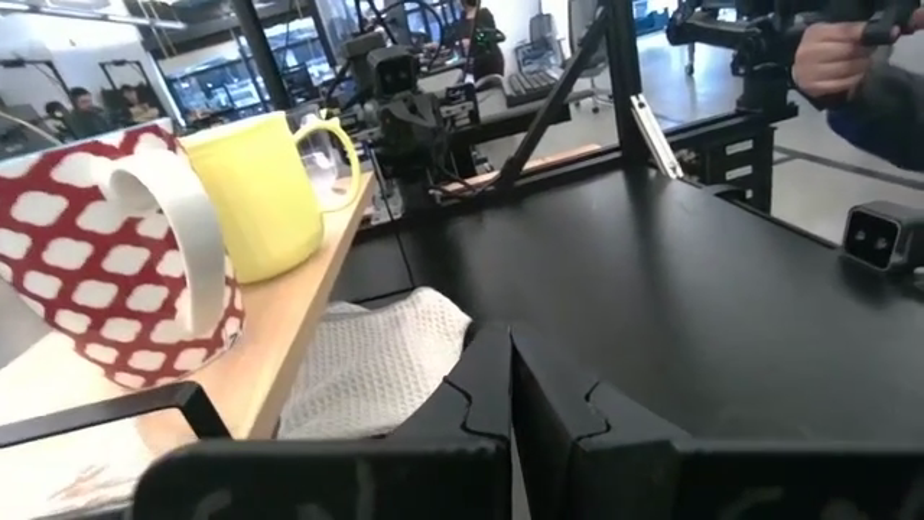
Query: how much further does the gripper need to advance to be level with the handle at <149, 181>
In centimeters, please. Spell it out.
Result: Six centimetres
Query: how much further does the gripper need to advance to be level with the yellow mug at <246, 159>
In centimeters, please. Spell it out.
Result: Sixteen centimetres
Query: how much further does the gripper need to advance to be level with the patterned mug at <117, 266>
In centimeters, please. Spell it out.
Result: Seven centimetres
